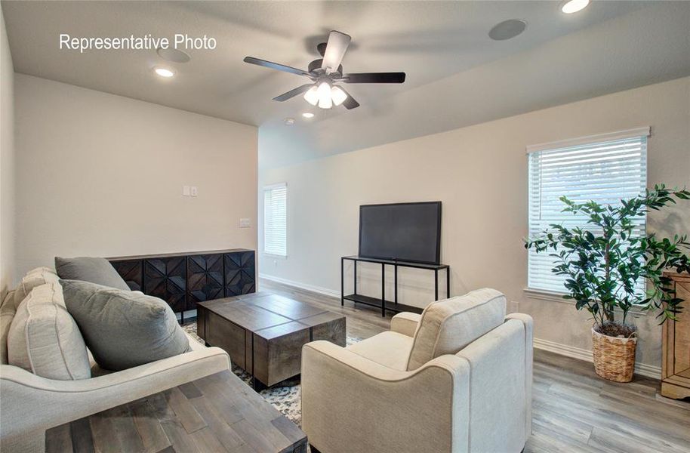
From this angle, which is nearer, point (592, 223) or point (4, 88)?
point (4, 88)

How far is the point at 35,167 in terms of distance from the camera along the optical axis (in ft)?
10.2

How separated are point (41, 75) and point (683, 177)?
232 inches

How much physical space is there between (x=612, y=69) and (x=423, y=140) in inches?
80.0

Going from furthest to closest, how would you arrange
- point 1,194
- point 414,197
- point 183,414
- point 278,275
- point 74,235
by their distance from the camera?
1. point 278,275
2. point 414,197
3. point 74,235
4. point 1,194
5. point 183,414

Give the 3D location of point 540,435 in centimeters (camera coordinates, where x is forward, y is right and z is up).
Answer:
(194, 123, -131)

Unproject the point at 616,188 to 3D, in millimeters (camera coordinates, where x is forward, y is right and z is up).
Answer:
(2822, 2479, 348)

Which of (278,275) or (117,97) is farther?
(278,275)

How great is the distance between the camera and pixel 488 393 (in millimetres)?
1309

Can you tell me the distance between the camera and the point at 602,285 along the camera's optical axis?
2.54 m

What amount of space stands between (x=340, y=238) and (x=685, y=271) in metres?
3.99

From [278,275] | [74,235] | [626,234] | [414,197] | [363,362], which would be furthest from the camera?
[278,275]

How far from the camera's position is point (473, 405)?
1217 millimetres

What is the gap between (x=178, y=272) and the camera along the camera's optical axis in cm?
365

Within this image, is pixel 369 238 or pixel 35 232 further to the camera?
pixel 369 238

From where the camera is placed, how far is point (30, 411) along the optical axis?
3.50 ft

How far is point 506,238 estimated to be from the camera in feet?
11.5

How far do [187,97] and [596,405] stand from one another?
478 cm

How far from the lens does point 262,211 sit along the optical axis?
7.28 meters

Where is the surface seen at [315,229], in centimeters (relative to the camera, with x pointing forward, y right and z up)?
(578, -56, -5)

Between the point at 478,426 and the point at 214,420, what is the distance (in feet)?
3.35

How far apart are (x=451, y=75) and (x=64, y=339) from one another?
3.44m

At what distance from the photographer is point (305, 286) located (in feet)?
19.7
